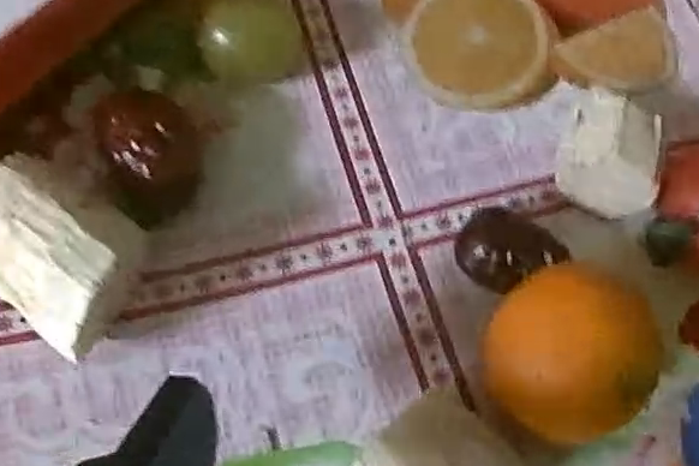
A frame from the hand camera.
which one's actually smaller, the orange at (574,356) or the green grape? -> green grape
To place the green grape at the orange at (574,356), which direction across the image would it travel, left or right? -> right
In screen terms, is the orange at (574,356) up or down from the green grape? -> down
